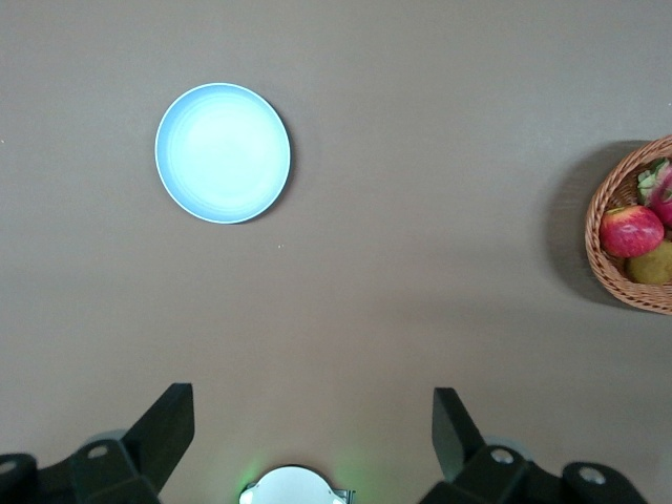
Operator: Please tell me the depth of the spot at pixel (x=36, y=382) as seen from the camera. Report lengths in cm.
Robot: Roughly 69.2cm from the viewpoint.
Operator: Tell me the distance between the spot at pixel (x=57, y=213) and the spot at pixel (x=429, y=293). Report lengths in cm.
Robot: Looks like 60.1cm.
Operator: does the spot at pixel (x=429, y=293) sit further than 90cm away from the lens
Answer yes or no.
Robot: No.
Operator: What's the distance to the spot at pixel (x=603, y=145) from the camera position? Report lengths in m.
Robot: Looks like 0.593m.
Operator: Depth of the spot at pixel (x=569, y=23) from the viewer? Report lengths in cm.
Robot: Close to 56.4cm.
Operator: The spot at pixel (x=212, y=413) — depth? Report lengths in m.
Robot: It's roughly 0.692m from the lens.
